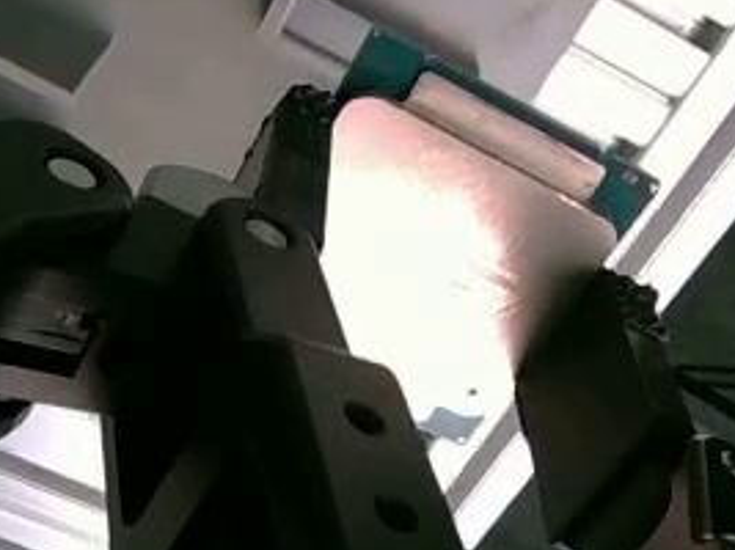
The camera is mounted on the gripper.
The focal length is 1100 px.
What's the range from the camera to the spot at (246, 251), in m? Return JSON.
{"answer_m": 0.104}
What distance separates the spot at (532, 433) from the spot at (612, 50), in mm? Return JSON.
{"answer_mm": 178}
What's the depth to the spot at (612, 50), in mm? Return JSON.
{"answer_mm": 301}
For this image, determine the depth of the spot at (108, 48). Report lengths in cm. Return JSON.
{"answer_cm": 29.7}
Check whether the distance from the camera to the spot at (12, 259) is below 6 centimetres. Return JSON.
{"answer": false}
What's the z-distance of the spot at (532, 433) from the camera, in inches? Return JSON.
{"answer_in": 5.9}
